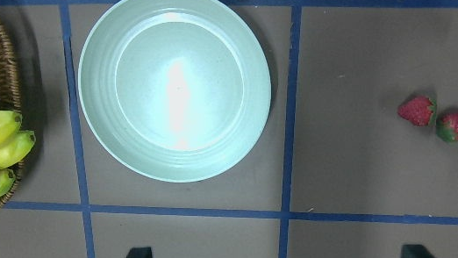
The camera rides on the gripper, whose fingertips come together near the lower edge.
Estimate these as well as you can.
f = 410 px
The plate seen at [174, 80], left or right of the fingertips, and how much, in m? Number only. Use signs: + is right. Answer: -0.094
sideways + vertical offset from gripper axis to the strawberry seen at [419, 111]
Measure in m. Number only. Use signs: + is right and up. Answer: [0.155, 0.029]
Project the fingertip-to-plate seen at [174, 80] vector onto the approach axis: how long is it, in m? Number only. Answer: 0.288
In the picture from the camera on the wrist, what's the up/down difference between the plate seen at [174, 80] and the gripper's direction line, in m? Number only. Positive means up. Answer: 0.058
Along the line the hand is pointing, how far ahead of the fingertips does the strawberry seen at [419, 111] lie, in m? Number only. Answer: 0.264
